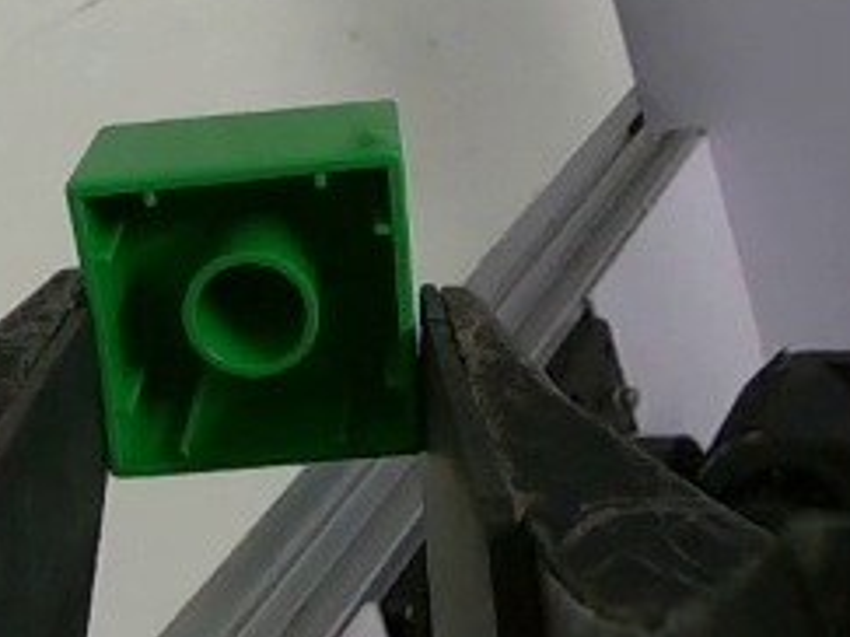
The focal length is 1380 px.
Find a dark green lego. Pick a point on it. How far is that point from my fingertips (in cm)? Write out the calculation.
Where the fingertips would meet: pixel (267, 311), depth ≈ 14.9 cm
Dark green lego: pixel (246, 246), depth ≈ 13.0 cm
Forward = object depth - fingertip depth = 13.0 - 14.9 = -1.9 cm
Right of the fingertips ≈ -0.1 cm
Down from the fingertips ≈ -0.8 cm
Distance = √(forward² + right² + down²) = √((-1.9)² + (-0.1)² + (-0.8)²) = 2.1 cm
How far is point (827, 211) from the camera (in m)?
0.720
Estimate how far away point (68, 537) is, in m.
0.116
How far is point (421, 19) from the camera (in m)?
0.512
